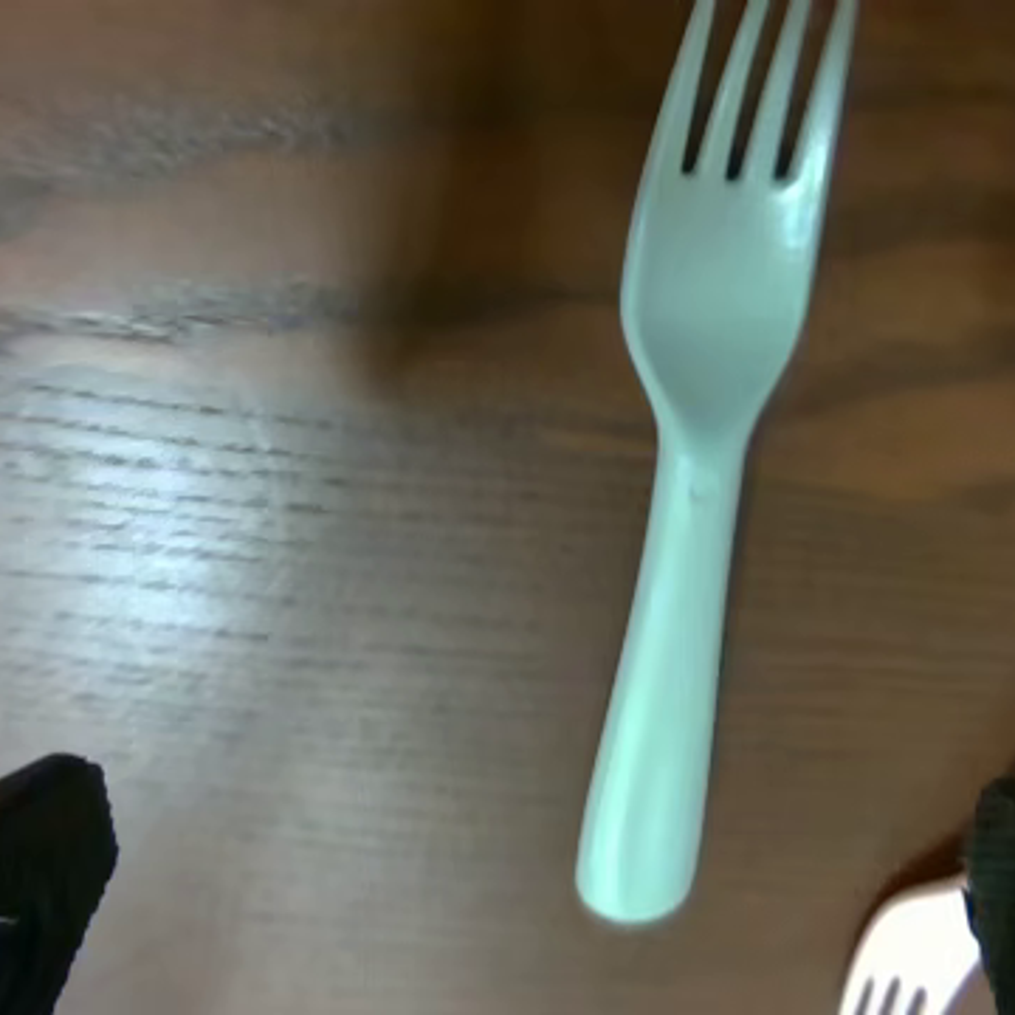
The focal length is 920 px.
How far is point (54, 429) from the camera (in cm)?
13.5
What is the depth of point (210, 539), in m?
0.14
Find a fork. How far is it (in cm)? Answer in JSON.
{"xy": [723, 241], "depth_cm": 12.4}
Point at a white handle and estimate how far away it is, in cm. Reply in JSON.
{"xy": [647, 790], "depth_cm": 16.3}
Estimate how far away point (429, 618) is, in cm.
15.2
